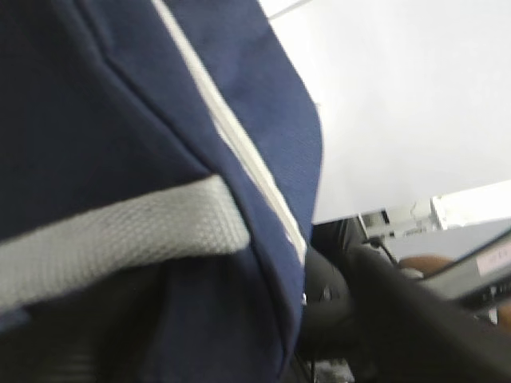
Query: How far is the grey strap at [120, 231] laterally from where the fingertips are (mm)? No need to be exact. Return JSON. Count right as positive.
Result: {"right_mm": -35}
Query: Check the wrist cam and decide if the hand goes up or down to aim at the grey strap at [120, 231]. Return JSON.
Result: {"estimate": "up"}
